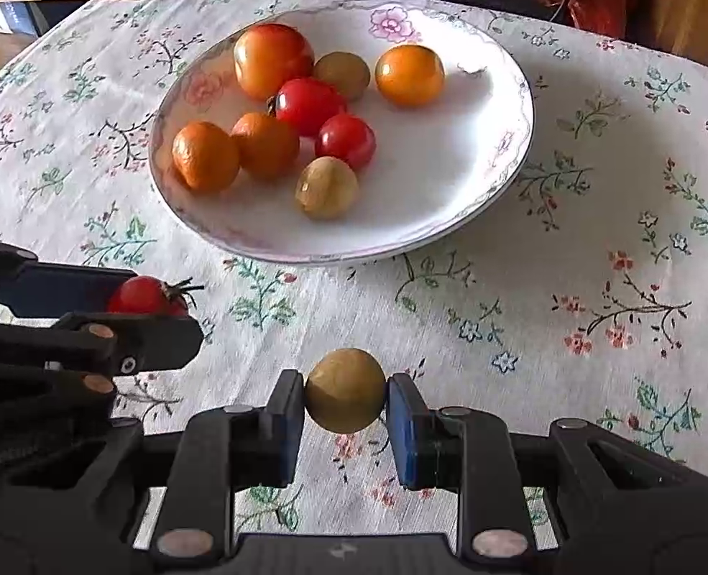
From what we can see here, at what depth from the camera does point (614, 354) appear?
0.192m

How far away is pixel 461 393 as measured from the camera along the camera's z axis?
194 mm

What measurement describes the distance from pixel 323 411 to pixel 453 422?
0.155 feet

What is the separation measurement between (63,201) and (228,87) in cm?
11.2

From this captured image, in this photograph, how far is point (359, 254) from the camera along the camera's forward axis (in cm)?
18.9

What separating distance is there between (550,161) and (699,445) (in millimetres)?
149

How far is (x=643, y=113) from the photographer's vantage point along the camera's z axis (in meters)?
0.255

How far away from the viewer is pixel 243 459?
0.305ft

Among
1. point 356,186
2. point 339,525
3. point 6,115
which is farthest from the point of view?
point 6,115

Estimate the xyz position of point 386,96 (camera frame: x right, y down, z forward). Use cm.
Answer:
(1.7, -9.5, 25.7)

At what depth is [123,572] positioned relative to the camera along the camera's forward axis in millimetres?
49

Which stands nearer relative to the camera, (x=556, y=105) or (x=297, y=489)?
(x=297, y=489)

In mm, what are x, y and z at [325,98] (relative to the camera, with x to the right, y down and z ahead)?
(-13, -89, 242)

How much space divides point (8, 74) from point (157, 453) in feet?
1.301

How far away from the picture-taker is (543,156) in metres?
0.248

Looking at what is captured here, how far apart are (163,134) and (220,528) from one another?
0.221 metres

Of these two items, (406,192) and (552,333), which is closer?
(552,333)

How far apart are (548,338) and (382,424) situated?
0.238 ft

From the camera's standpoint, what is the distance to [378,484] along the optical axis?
18.2cm

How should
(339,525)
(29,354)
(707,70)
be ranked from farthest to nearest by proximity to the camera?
(707,70) → (339,525) → (29,354)

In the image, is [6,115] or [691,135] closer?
[691,135]

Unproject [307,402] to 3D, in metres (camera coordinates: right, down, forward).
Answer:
(-0.012, 0.030, 0.140)

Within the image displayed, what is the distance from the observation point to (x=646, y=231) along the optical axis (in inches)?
8.57
